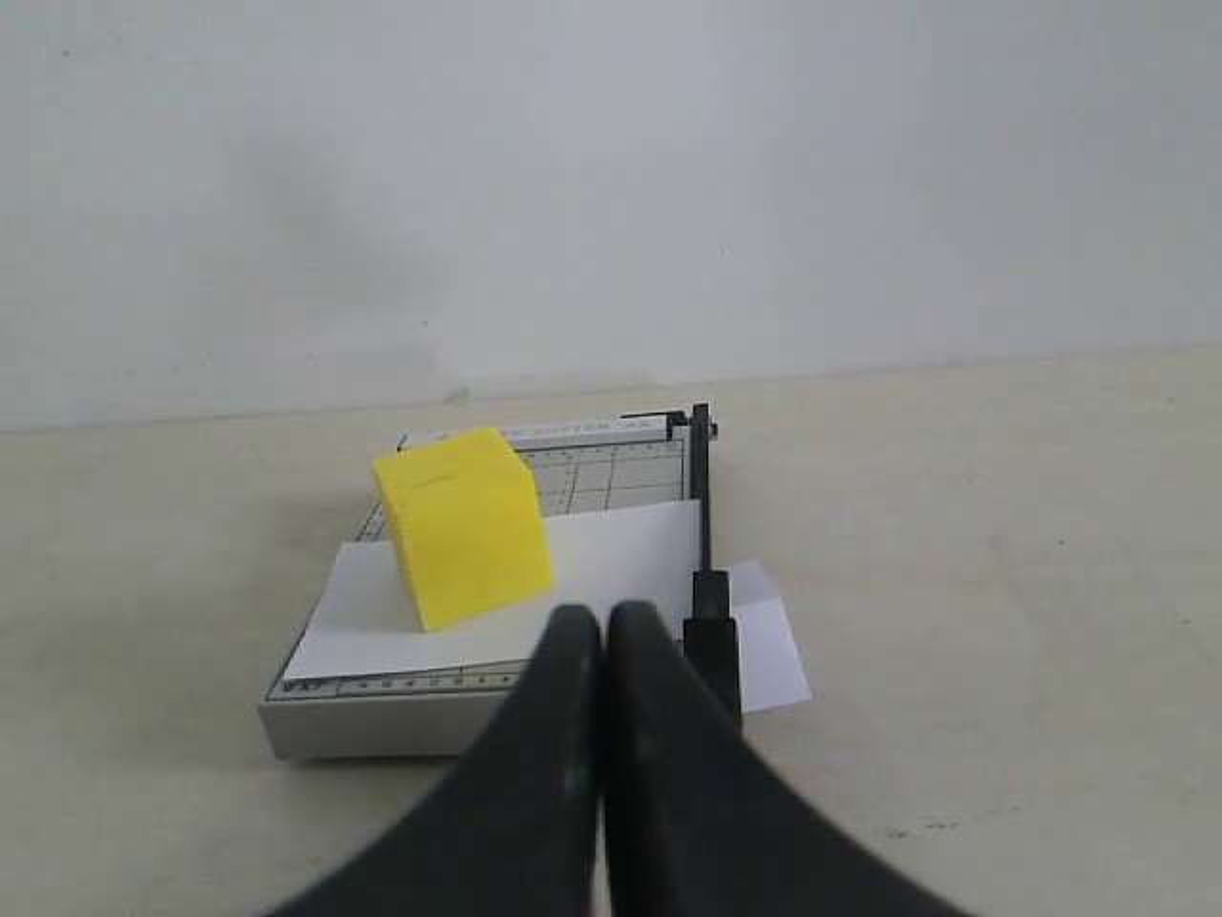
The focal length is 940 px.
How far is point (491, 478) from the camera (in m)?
0.41
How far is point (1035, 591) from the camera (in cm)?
44.2
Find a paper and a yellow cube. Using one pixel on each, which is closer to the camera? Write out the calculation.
Paper: at (638, 553), depth ≈ 44.6 cm
Yellow cube: at (461, 501), depth ≈ 39.9 cm
Depths: 39.9 < 44.6
Answer: yellow cube
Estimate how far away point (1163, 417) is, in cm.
56.5
